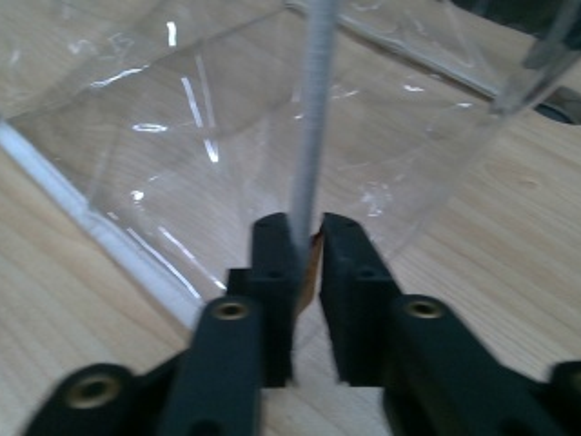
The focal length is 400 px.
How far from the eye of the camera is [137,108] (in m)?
0.226

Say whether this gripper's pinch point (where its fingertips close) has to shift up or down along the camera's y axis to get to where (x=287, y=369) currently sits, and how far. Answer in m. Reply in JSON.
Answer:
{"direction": "down", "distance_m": 0.022}

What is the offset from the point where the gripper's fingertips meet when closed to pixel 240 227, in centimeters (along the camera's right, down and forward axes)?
(-2.6, -0.2, 6.8)

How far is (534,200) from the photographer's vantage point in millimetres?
212

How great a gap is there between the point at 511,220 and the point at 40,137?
0.247 meters

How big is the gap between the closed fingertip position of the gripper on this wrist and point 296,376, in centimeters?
5.8

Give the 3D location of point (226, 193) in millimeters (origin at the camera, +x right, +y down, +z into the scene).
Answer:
(-32, -12, 192)

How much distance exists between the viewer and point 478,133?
242 mm

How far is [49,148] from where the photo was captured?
199 millimetres

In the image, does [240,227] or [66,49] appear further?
[66,49]

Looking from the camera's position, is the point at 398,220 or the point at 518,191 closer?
the point at 398,220

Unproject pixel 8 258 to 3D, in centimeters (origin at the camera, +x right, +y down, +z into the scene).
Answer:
(-11.7, 1.7, 15.7)

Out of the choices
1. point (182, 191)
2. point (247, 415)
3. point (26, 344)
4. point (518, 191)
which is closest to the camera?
point (247, 415)

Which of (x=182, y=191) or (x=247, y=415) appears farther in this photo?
(x=182, y=191)

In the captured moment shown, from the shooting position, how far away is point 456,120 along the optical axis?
24.8 centimetres

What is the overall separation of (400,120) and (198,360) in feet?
0.713

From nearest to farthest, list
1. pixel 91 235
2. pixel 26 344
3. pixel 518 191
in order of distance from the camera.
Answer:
1. pixel 26 344
2. pixel 91 235
3. pixel 518 191

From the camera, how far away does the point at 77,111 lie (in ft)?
0.721

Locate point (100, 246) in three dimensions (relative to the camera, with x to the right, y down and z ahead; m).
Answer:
(-0.082, 0.012, 0.166)

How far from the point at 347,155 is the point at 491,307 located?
0.334 ft

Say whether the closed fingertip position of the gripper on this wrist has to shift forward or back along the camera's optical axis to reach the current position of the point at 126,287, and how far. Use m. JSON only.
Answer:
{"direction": "forward", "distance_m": 0.043}

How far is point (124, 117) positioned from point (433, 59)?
0.221 m

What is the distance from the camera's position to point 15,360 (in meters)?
0.134

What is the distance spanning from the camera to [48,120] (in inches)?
8.34

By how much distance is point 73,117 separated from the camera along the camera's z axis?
8.52 inches

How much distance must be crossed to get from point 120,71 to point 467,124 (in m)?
0.220

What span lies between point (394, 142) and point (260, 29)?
0.479 feet
